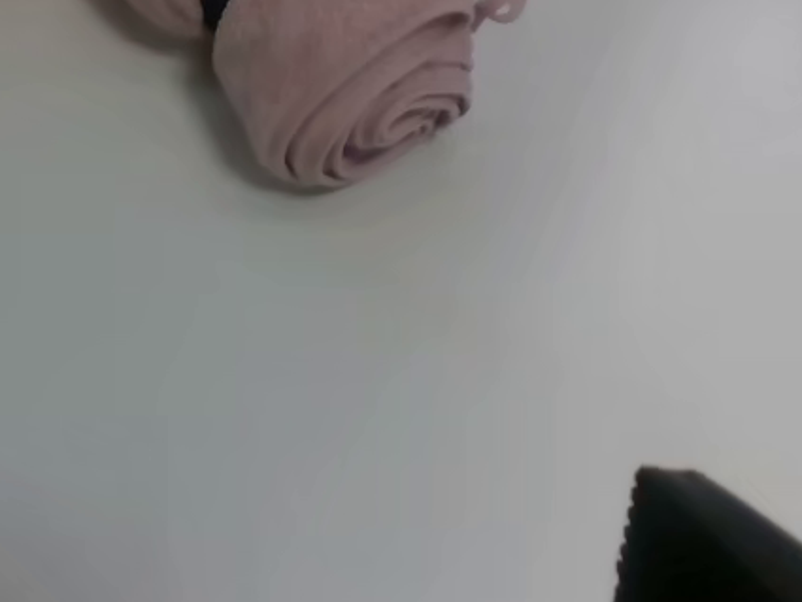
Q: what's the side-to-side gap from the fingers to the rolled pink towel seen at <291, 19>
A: It comes to 0.024 m to the right.
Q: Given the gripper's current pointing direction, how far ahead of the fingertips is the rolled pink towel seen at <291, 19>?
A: The rolled pink towel seen at <291, 19> is 0.300 m ahead.
